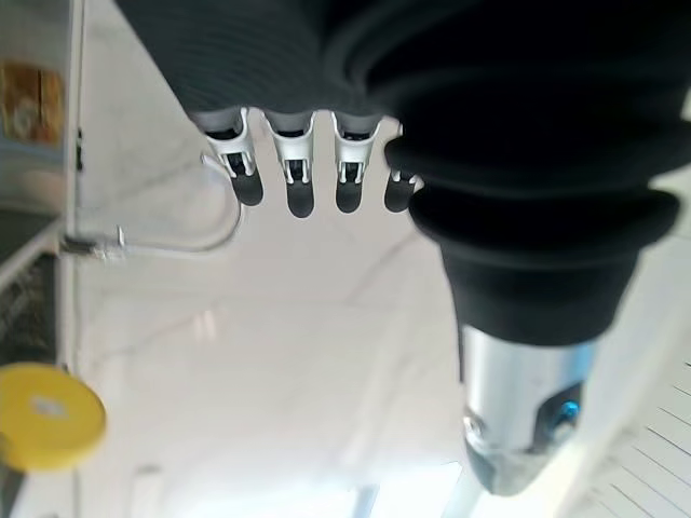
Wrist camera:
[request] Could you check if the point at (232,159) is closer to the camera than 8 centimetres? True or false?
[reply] False.
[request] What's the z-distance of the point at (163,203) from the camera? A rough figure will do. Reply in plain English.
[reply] Roughly 71 centimetres from the viewpoint.
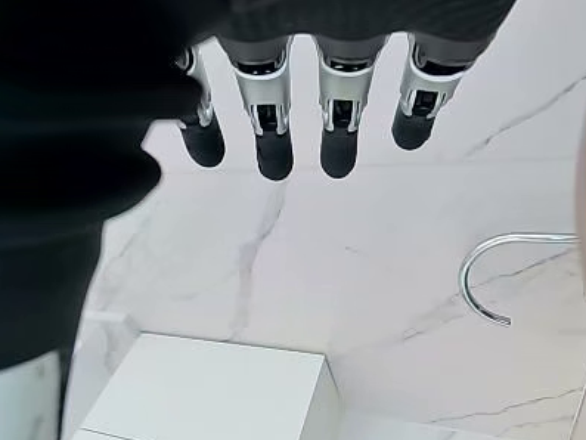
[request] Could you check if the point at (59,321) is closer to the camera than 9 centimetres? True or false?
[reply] True.
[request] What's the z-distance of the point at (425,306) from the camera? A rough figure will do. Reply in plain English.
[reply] Roughly 119 centimetres from the viewpoint.
